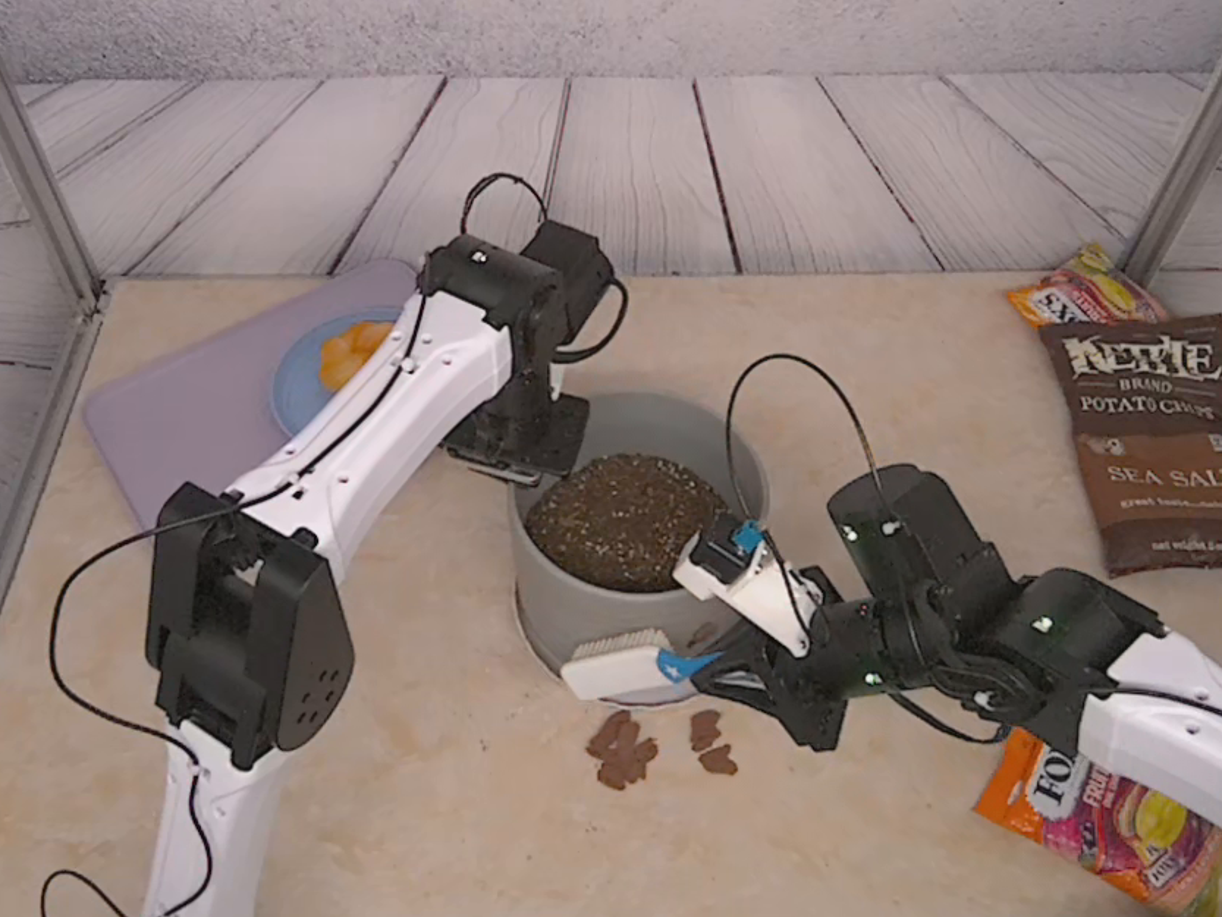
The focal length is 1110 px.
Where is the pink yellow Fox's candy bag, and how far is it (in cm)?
(1139, 842), 81.7 cm
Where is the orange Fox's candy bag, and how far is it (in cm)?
(1092, 292), 117.7 cm
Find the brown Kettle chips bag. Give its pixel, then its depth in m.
(1168, 477), 1.034 m
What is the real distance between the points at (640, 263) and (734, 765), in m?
0.574
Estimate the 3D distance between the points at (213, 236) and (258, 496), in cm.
74.4
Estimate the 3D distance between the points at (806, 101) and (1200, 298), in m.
0.487
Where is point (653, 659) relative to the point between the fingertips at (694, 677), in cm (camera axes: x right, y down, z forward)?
-2.6, -0.6, 2.0
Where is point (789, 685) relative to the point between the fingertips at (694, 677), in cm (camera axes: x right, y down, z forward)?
4.4, -2.2, -9.7
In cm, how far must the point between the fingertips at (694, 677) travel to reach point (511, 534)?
17.9
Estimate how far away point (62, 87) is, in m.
1.083
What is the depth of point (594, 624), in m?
0.802
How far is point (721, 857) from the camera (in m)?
0.843
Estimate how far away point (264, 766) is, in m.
0.579
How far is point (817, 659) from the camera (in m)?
0.663
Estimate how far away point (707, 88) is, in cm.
108.8
